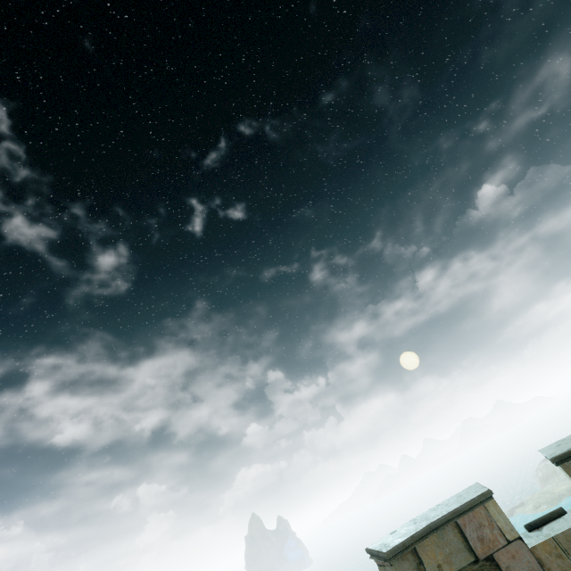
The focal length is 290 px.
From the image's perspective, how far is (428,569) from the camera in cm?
485

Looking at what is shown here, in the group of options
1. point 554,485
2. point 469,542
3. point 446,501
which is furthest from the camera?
point 554,485

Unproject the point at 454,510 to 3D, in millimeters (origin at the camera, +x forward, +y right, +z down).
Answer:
(5309, 3144, 4189)

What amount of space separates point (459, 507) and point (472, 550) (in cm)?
60

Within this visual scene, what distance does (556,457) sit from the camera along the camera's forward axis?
17.2ft

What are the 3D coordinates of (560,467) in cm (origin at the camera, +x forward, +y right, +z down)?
(524, 505, 333)

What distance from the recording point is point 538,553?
4.88 metres

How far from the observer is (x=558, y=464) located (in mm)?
5250

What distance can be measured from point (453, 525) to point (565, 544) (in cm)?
169

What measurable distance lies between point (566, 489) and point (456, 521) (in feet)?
321

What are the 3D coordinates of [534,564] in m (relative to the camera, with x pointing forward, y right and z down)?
(4.82, 4.21, 4.71)

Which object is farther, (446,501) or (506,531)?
(446,501)

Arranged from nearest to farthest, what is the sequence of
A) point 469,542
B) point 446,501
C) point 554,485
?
point 469,542 → point 446,501 → point 554,485

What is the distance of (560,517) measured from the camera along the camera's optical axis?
527cm

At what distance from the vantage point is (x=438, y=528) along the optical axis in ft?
17.2

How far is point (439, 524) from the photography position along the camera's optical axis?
5.23 m

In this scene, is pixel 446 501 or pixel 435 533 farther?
pixel 446 501

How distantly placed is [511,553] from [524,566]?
206 millimetres

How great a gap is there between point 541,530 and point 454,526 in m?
1.58

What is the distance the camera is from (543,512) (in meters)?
63.8

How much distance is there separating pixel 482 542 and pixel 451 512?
1.88ft

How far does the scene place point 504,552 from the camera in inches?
195

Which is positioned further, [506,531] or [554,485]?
[554,485]
